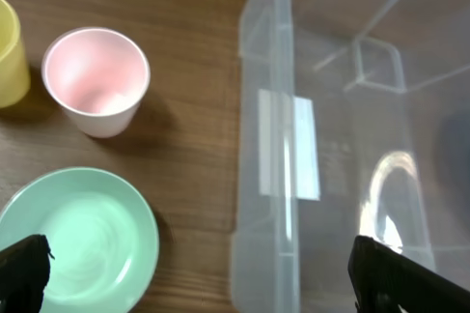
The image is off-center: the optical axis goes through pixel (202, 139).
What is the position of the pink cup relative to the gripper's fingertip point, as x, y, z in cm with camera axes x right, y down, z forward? -9.6, -10.1, 18.8
